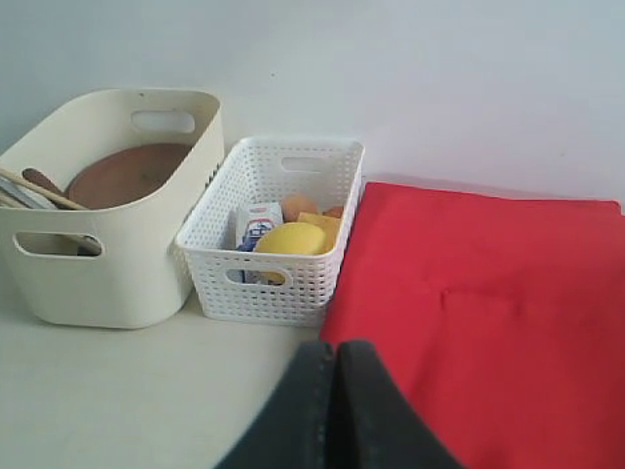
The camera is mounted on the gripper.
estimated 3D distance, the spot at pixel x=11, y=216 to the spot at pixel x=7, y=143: 31.0 cm
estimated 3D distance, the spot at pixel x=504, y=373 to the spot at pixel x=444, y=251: 14.7 cm
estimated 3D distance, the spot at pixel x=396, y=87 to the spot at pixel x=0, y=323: 44.5 cm
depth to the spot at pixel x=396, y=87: 65.6 cm
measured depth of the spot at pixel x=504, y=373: 52.8 cm
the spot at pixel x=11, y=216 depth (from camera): 54.4 cm
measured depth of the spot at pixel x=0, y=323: 63.9 cm
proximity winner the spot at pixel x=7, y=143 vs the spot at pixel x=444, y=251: the spot at pixel x=444, y=251
